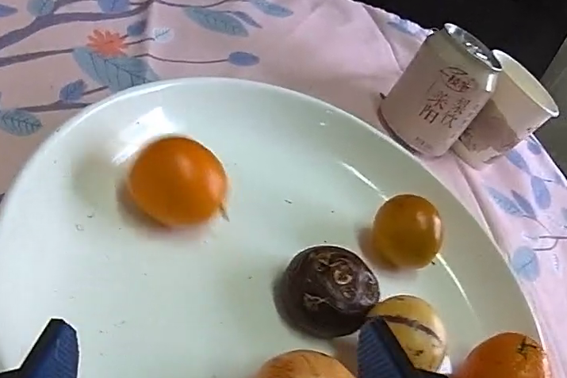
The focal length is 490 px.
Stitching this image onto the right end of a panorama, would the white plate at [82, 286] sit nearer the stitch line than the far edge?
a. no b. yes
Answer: b. yes
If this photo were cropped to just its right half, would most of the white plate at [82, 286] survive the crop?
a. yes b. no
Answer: b. no
